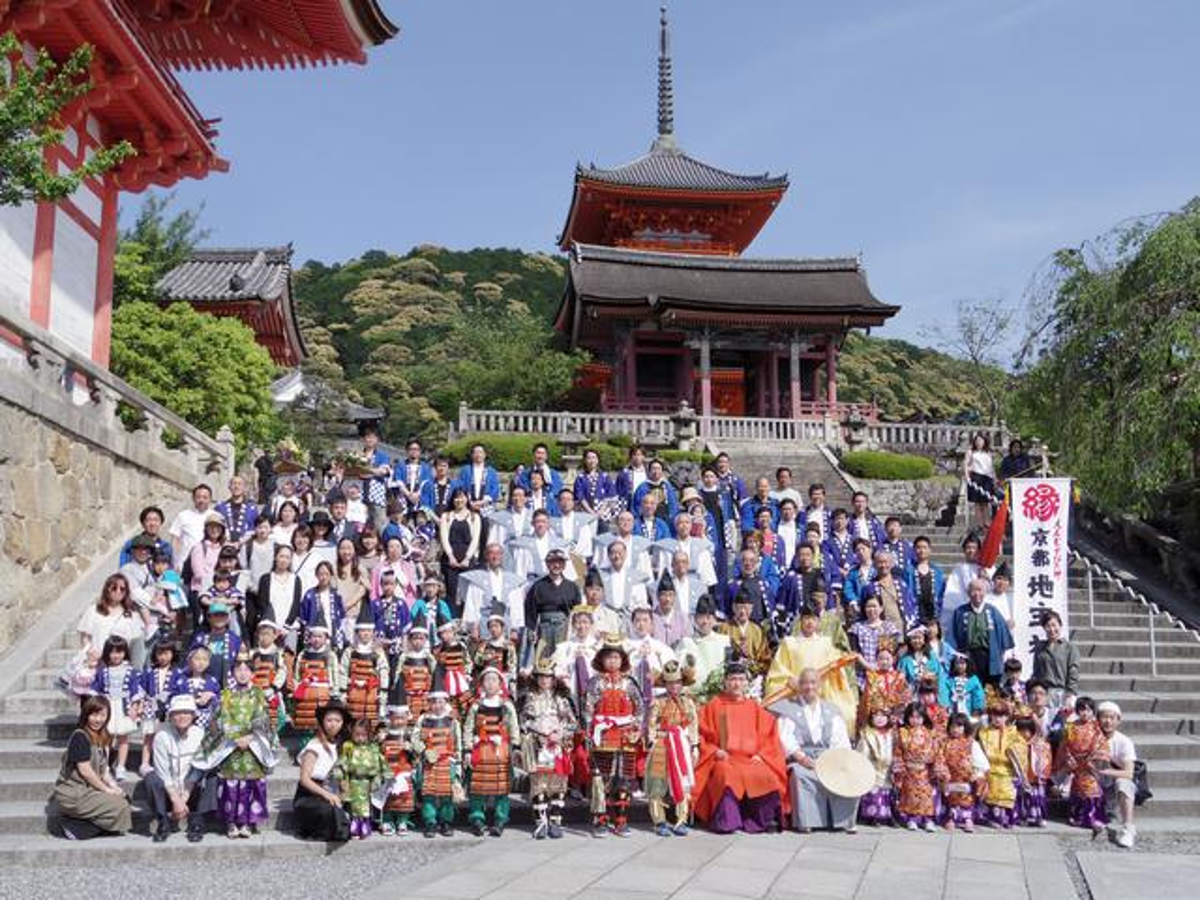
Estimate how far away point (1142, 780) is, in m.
7.44
